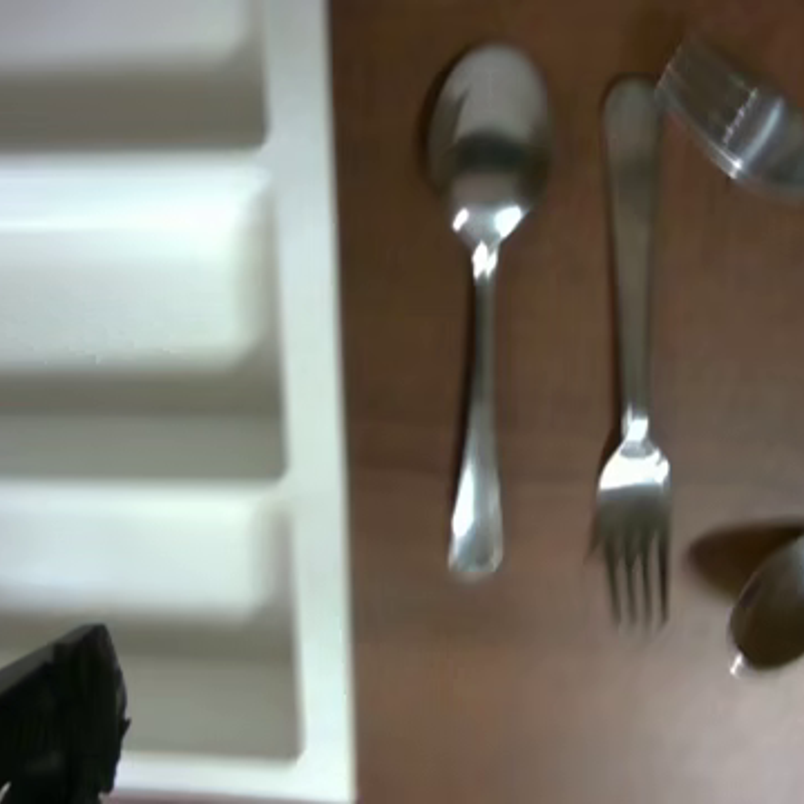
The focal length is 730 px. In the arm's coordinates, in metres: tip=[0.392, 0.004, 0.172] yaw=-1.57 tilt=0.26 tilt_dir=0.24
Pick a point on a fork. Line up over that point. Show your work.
Fork: pixel (776, 155)
Where the gripper would land: (502, 408)
Gap right in the image ≈ 0.093 m
Gap up in the image ≈ 0.091 m
Image right, in the arm's axes = (cos(yaw), sin(yaw)) = (cos(-1.57), sin(-1.57)) = (0.001, -1.000)
Image up, in the arm's axes = (-sin(yaw), cos(yaw)) = (1.000, 0.001)
Move = gap right * image right + gap up * image up = 0.093 * (0.001, -1.000) + 0.091 * (1.000, 0.001) = (0.091, -0.093) m
Target = tip + move = (0.392, 0.004) + (0.091, -0.093) = (0.483, -0.089) m
Length of the move = sqrt(0.091^2 + (-0.093)^2) = 0.130 m
Lined up before the move (within 0.02 m)? 0.130 >= 0.02, so no
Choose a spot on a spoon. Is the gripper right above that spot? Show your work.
Spoon: pixel (487, 135)
Where the gripper would land: (502, 408)
Gap right in the image ≈ -0.006 m
Gap up in the image ≈ 0.098 m
Image right, in the arm's axes = (cos(yaw), sin(yaw)) = (cos(-1.57), sin(-1.57)) = (0.001, -1.000)
Image up, in the arm's axes = (-sin(yaw), cos(yaw)) = (1.000, 0.001)
Move = gap right * image right + gap up * image up = -0.006 * (0.001, -1.000) + 0.098 * (1.000, 0.001) = (0.098, 0.006) m
Target = tip + move = (0.392, 0.004) + (0.098, 0.006) = (0.490, 0.010) m
Length of the move = sqrt(0.098^2 + 0.006^2) = 0.098 m
Lined up (within 0.02 m)? 0.098 >= 0.02, so no
